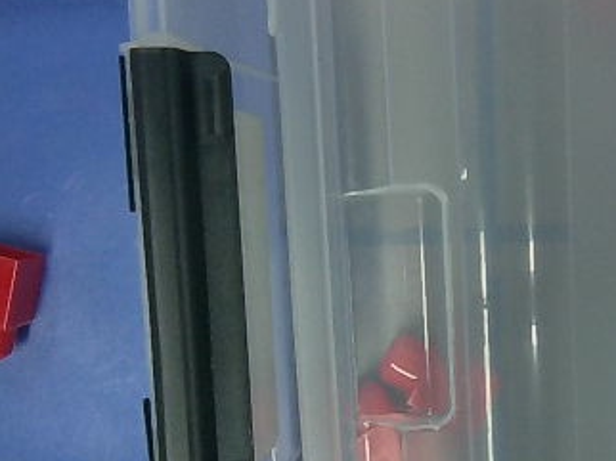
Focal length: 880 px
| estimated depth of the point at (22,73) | 19.5 inches |
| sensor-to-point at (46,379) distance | 19.9 inches |
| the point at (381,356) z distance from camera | 18.6 inches |
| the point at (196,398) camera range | 12.6 inches |
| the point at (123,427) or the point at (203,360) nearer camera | The point at (203,360) |
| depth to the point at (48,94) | 19.5 inches |
